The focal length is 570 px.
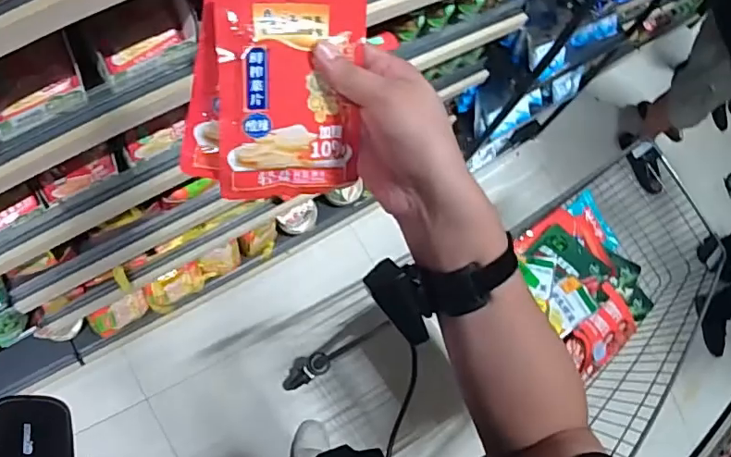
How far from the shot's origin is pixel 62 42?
21.90 inches

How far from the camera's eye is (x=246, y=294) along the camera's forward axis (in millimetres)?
1567

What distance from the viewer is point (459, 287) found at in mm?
420

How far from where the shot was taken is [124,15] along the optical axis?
57.9 cm

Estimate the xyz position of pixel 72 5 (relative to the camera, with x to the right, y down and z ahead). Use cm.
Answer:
(-24.9, -20.0, 42.2)

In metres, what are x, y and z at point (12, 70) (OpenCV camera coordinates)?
(-0.393, -0.184, 0.536)

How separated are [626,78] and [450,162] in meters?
2.501

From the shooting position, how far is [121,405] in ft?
4.576

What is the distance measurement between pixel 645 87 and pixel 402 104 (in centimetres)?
253.2

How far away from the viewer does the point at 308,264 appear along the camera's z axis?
5.310 ft

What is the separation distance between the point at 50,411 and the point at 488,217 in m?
0.347

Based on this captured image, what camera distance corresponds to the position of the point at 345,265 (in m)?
1.638

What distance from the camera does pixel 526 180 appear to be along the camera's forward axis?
2.166m

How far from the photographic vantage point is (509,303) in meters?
0.419

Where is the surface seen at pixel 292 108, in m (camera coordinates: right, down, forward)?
(-0.052, -0.089, 0.410)
